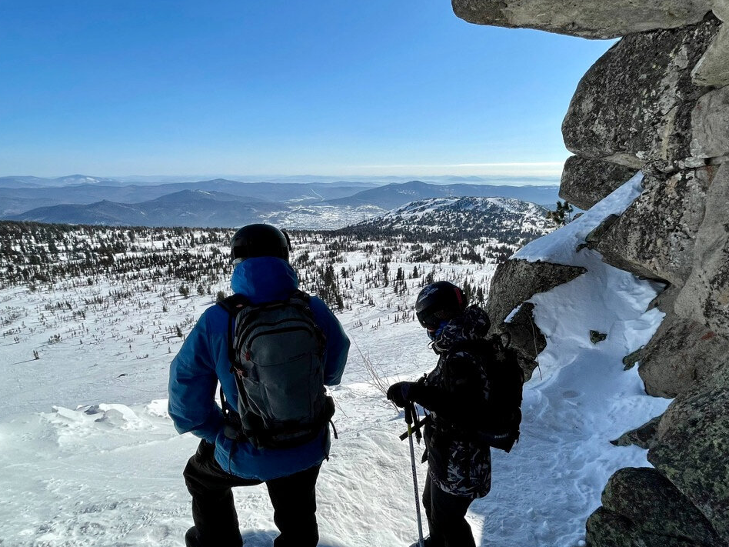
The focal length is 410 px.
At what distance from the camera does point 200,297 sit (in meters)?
14.2

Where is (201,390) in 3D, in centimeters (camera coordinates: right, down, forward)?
(-80, 58, 196)

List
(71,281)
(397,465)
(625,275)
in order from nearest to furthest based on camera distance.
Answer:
1. (397,465)
2. (625,275)
3. (71,281)

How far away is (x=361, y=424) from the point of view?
5.08m

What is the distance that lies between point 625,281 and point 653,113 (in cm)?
283

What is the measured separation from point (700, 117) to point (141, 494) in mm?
5852

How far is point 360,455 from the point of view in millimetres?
4014

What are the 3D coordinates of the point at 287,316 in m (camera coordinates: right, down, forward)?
(-0.35, 0.20, 1.85)

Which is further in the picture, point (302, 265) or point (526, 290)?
point (302, 265)

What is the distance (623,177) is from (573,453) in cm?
556

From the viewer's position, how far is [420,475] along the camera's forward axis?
3.84 meters

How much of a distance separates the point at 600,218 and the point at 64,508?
7.72m

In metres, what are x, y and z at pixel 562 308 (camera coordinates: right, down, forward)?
(3.14, 0.58, 6.51)

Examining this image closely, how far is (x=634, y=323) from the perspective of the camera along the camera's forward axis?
575 centimetres

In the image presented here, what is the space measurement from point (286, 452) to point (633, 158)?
5.69 m

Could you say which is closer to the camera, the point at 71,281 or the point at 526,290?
the point at 526,290

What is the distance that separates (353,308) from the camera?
13.1 m

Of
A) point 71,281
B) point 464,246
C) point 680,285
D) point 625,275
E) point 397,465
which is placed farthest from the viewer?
point 464,246

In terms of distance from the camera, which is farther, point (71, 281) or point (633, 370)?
point (71, 281)

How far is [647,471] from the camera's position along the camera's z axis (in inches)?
101

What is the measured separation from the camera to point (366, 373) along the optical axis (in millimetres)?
7781

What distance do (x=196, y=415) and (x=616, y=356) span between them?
5552 mm

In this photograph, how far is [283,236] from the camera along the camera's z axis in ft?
7.06
